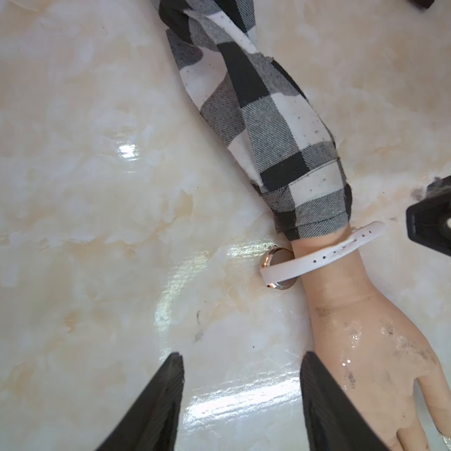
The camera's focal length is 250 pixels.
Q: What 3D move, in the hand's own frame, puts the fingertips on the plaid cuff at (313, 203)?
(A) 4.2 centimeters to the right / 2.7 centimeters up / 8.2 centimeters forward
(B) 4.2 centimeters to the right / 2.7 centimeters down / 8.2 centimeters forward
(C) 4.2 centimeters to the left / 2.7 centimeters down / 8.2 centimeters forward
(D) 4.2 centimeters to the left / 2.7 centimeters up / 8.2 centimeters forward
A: (A)
